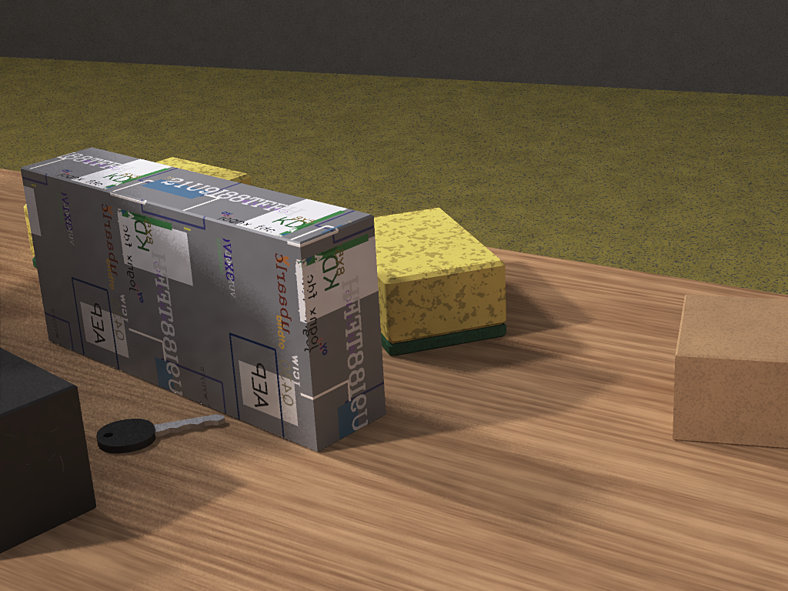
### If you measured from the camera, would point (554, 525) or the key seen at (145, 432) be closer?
point (554, 525)

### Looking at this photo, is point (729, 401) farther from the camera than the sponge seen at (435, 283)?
no

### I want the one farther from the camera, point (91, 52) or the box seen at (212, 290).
point (91, 52)

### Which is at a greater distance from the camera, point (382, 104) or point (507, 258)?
point (382, 104)

